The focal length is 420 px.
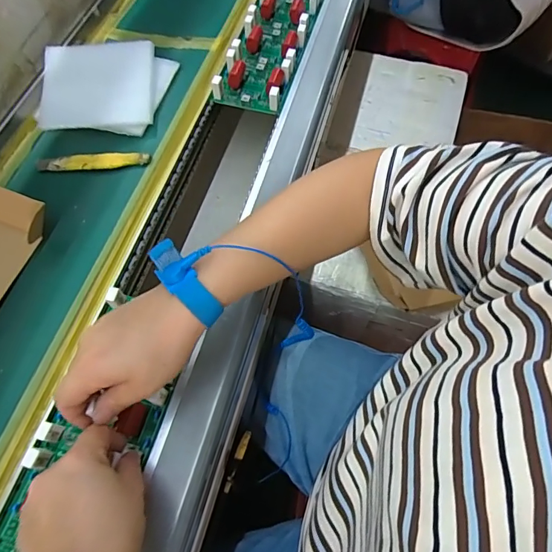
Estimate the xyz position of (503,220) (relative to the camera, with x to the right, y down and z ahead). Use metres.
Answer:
(0.140, -0.034, 0.260)

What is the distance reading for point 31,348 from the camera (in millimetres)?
410

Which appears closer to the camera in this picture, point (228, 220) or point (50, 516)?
point (50, 516)

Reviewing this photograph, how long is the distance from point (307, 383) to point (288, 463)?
10.2cm

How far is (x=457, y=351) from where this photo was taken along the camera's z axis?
28.6 centimetres

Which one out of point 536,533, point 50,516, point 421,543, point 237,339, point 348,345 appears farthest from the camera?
point 348,345

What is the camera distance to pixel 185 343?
29.1 centimetres

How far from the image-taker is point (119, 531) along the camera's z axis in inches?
9.75

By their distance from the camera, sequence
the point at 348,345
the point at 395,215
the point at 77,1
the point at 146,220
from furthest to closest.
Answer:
1. the point at 77,1
2. the point at 348,345
3. the point at 146,220
4. the point at 395,215

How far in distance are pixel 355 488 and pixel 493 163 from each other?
10.19 inches

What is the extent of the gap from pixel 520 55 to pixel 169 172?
1.39m

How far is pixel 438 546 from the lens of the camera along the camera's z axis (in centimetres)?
21.7

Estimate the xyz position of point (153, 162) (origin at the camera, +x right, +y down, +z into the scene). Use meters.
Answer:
(-0.138, -0.128, 0.476)

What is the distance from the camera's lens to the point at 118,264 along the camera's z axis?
43.2cm

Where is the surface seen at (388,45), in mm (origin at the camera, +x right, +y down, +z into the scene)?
(291, -596, 1095)

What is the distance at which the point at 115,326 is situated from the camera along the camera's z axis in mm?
284

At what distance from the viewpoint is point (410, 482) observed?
0.25 m

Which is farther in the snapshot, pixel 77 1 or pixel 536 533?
pixel 77 1

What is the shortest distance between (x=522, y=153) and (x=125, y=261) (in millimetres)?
363

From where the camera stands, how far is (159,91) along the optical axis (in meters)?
0.53

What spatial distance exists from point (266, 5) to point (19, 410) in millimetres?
580

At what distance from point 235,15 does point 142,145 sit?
240mm
